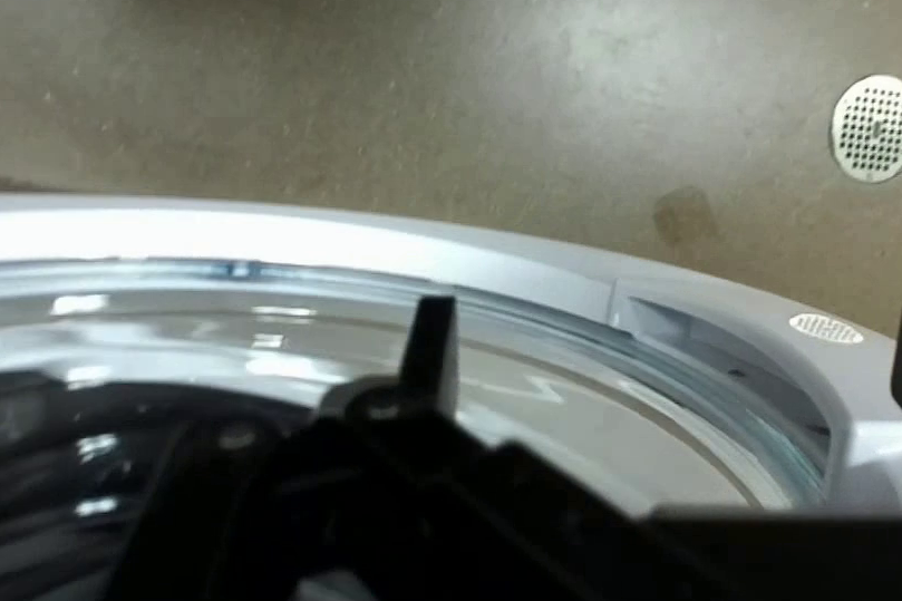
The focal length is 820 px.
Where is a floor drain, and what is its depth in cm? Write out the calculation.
Pixel: (878, 108)
Edge pixels: (876, 75), (876, 182)
Size in the image = 182 - 75 = 107 px
Actual size ≈ 13.4 cm
Distance = focal length × actual size / size in the image = 820 × 13.4 / 107 = 102.7 cm
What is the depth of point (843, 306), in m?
1.060
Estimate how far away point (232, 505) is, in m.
0.095
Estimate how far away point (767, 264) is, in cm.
101.9
